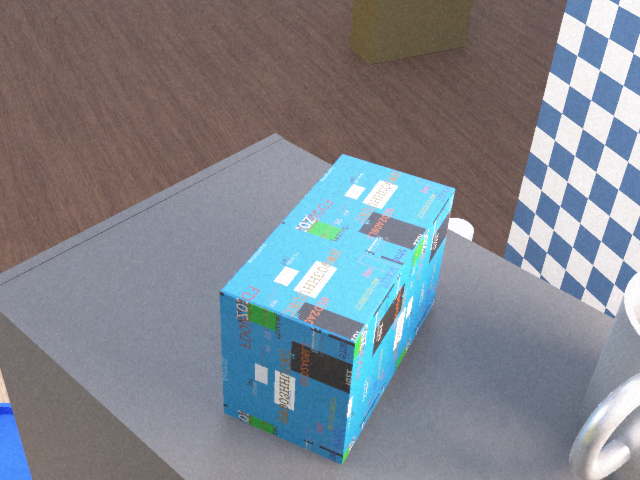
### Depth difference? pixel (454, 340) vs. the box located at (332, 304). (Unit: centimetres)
9.5 cm

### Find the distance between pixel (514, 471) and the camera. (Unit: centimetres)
36.0 cm

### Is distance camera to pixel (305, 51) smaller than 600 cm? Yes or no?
yes

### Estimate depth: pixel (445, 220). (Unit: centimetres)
39.6 cm

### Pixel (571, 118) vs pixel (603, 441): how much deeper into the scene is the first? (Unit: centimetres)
67.3 cm

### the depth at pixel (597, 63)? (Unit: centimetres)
92.2 cm

